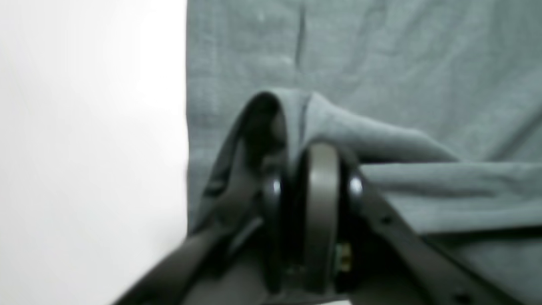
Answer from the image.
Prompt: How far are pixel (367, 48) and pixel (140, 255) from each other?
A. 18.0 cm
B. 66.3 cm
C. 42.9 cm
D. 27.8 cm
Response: A.

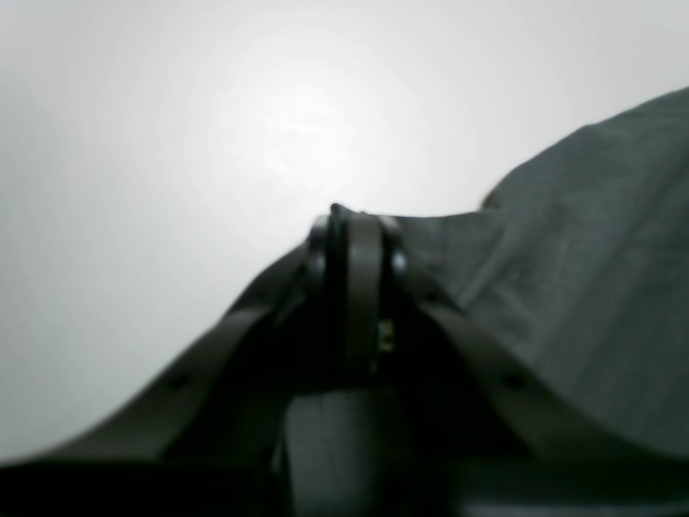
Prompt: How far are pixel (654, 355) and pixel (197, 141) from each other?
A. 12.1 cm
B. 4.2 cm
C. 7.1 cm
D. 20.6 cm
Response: D.

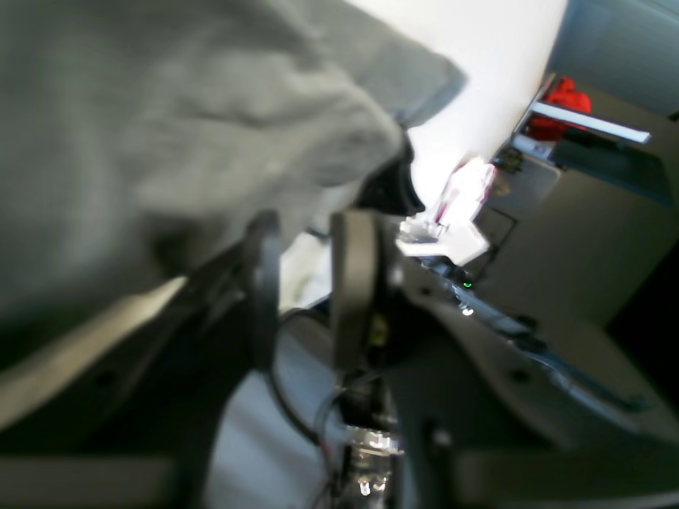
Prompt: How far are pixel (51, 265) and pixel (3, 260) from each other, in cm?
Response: 1.4 cm

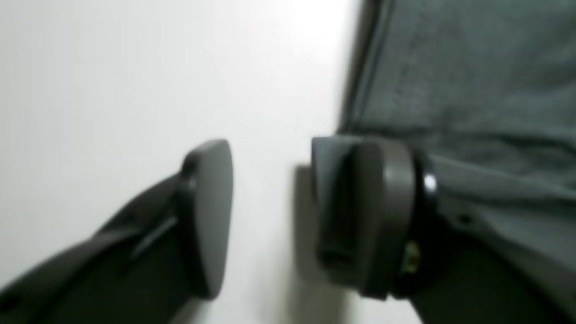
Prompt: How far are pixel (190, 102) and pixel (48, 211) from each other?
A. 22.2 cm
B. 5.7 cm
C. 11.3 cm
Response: B.

